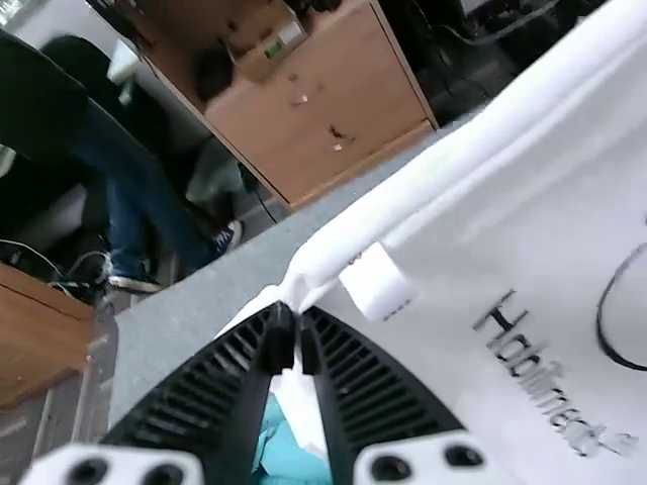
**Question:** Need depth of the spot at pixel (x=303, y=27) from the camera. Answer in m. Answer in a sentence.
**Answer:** I'd estimate 1.16 m.

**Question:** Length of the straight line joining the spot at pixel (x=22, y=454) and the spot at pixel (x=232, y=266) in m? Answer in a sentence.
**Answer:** My estimate is 1.92 m.

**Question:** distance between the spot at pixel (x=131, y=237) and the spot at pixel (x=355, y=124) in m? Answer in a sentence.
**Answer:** It comes to 1.02 m.

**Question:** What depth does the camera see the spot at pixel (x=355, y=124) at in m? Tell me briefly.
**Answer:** 1.29 m from the camera.

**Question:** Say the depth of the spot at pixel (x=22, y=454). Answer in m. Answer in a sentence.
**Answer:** It's 1.98 m away.

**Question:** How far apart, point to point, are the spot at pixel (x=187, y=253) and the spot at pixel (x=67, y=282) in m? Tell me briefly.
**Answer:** 0.91 m

